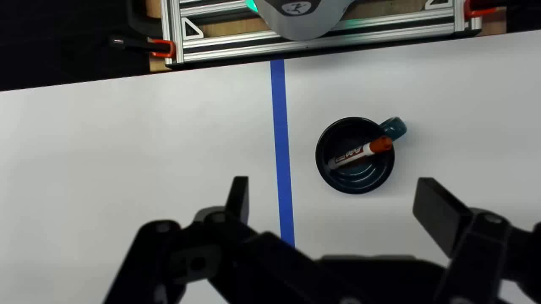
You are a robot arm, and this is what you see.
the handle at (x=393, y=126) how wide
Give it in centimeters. 2.9 cm
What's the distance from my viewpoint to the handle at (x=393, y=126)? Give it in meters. 0.412 m
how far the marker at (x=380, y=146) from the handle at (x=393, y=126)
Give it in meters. 0.045 m
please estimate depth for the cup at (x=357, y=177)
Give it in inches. 17.4 in
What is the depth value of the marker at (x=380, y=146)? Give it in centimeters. 38.7 cm
